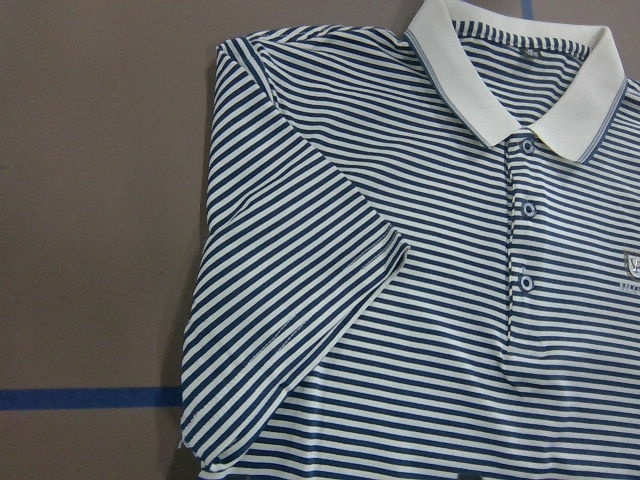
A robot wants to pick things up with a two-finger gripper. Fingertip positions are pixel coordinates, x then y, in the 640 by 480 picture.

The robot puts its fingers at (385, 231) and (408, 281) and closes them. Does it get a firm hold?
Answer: No

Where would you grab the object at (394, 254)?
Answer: [[371, 247], [421, 252]]

